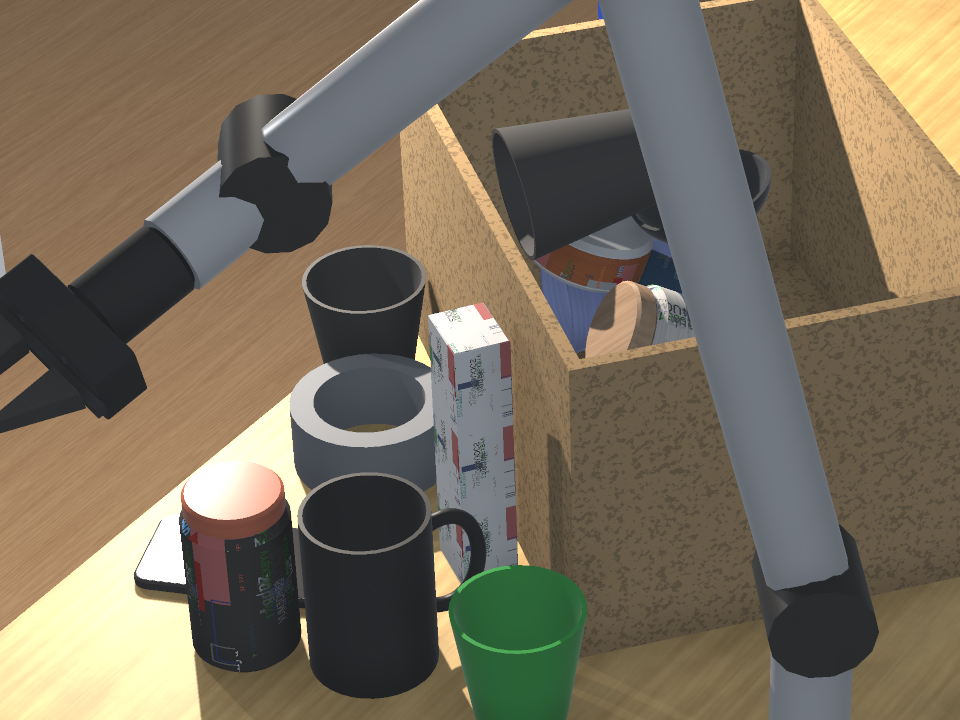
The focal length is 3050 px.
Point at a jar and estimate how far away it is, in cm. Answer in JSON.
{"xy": [239, 566], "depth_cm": 185.1}
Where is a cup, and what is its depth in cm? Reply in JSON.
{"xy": [365, 301], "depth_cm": 217.2}
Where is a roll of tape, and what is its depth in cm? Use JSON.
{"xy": [359, 403], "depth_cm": 210.7}
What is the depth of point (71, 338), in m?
1.529
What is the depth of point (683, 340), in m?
1.802
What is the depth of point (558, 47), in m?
2.121
